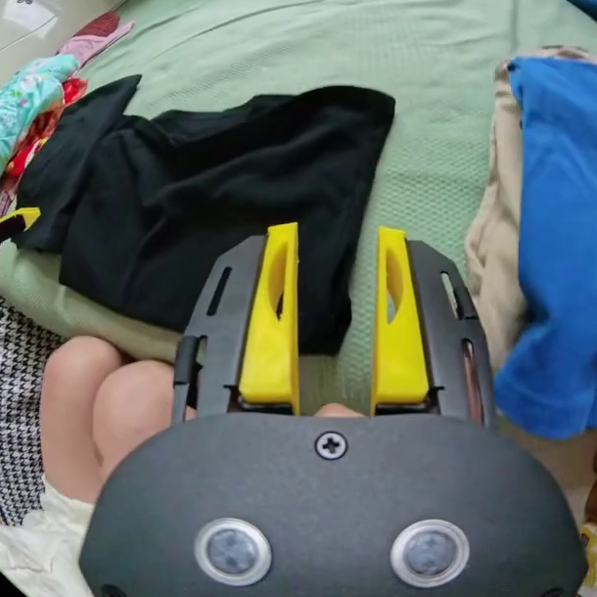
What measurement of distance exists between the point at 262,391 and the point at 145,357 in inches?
12.68

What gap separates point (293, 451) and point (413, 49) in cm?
49.4

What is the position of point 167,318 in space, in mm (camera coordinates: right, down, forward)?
(-143, 26, 289)

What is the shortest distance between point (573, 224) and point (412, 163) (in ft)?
0.63

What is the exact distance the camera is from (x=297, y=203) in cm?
25.4

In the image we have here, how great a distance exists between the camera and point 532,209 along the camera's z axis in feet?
0.35

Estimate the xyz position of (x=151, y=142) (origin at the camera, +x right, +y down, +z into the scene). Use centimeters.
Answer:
(-23.8, -22.3, 34.6)

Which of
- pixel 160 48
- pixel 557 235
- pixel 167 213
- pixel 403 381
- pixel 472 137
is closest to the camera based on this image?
pixel 403 381

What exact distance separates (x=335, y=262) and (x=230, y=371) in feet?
0.60

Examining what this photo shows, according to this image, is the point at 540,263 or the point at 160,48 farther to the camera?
the point at 160,48

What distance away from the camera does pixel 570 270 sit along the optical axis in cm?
8.7

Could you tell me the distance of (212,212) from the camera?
284 millimetres

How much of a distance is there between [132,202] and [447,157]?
417mm

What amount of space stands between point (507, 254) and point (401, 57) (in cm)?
35.5

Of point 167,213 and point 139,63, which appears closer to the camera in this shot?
point 167,213

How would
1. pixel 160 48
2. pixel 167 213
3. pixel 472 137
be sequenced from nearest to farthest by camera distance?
pixel 472 137
pixel 167 213
pixel 160 48

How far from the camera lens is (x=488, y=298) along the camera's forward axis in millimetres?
140

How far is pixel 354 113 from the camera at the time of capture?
25.9cm

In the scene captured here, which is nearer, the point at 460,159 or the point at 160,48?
the point at 460,159

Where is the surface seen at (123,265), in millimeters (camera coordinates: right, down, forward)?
(-231, -32, 324)

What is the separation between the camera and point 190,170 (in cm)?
31.1

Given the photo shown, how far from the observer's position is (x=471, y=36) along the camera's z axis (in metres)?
0.25

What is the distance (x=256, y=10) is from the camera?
413 mm
